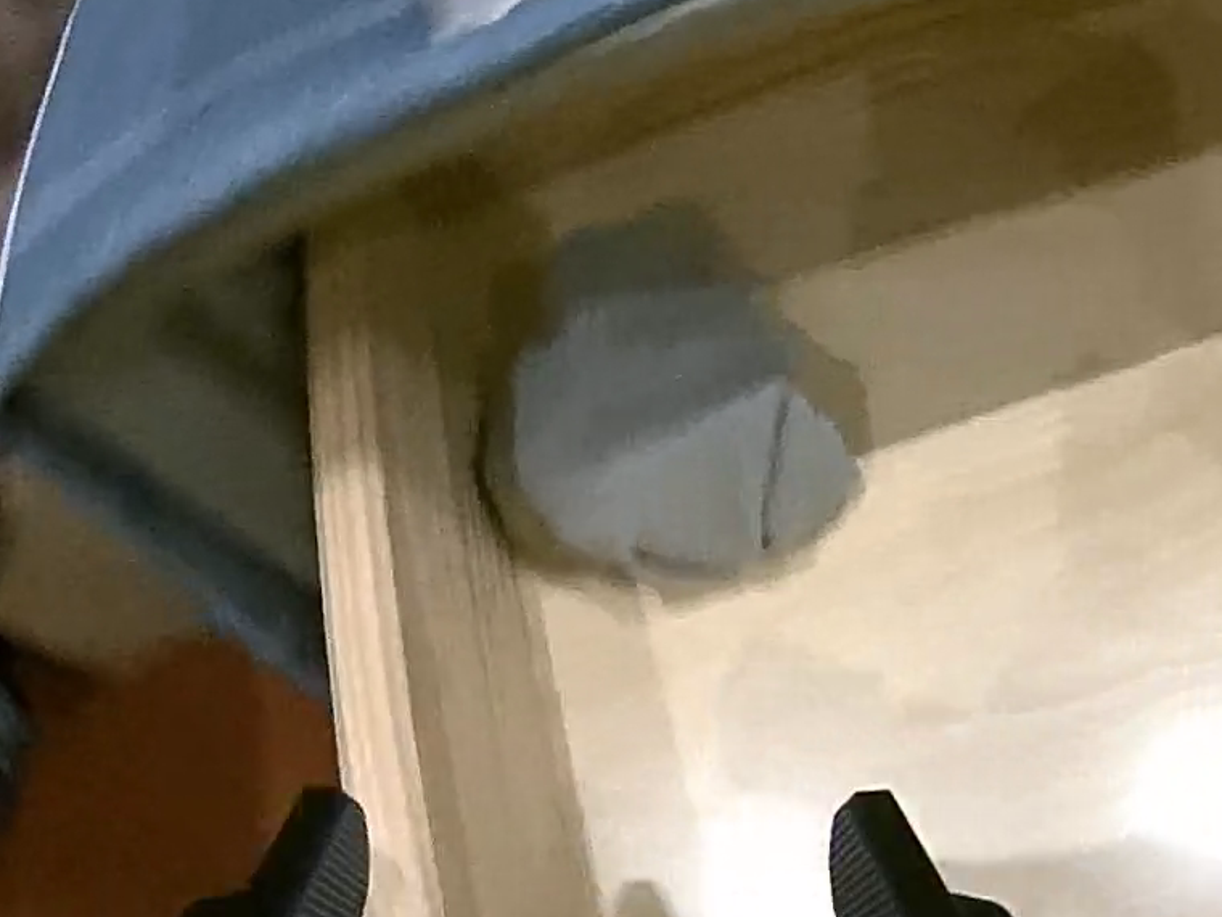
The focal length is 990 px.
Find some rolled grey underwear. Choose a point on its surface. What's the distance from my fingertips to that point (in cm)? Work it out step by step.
Where the fingertips would meet: pixel (593, 795), depth ≈ 13.1 cm
Rolled grey underwear: pixel (676, 428), depth ≈ 20.5 cm
Forward = object depth - fingertip depth = 20.5 - 13.1 = 7.4 cm
Right of the fingertips ≈ 1.7 cm
Down from the fingertips ≈ -5.7 cm
Total distance = √(forward² + right² + down²) = √(7.4² + 1.7² + (-5.7)²) = 9.5 cm
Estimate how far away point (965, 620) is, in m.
0.198
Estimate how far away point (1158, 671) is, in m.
0.179
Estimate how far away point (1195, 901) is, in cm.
15.9
